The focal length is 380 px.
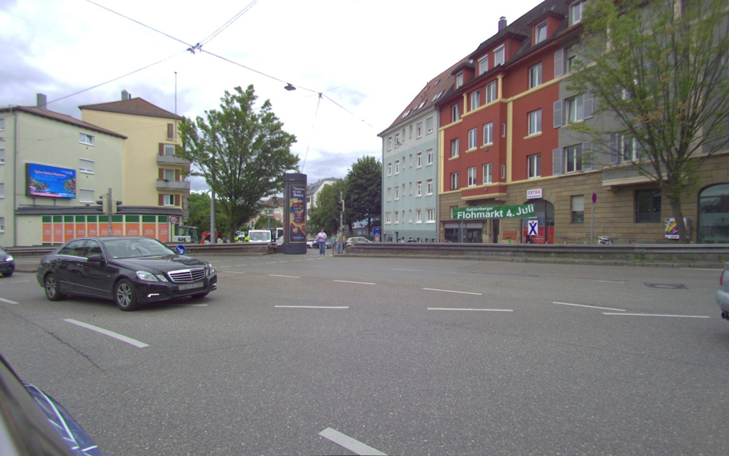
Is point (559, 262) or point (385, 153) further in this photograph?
point (385, 153)

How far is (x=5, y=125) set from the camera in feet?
108

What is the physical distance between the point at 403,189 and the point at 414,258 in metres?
30.1

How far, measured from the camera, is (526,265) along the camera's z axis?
14368 mm

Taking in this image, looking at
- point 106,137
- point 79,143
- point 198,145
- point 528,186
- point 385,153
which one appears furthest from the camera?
point 385,153

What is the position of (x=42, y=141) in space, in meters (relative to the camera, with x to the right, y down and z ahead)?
(-28.59, -7.52, 34.24)

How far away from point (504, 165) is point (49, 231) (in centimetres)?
3796

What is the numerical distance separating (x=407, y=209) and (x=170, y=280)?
39.2 meters

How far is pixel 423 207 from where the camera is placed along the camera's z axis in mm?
42416

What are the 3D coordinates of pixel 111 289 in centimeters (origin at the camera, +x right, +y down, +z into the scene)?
(-488, 120, 747)

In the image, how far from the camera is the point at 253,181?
80.1 feet

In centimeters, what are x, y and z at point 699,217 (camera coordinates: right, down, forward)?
(1687, -46, 1877)

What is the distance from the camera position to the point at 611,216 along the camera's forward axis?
893 inches

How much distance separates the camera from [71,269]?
319 inches

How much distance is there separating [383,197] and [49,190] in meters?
36.1

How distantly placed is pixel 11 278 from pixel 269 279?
34.7ft

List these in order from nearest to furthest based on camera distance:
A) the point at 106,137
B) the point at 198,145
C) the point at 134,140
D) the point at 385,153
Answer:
the point at 198,145 → the point at 106,137 → the point at 134,140 → the point at 385,153

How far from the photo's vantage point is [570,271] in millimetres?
12170

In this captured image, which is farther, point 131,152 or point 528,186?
point 131,152

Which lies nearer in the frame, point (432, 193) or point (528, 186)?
point (528, 186)

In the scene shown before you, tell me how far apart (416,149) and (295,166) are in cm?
2052

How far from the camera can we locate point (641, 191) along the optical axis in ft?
70.2

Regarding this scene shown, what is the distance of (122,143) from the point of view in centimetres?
4253
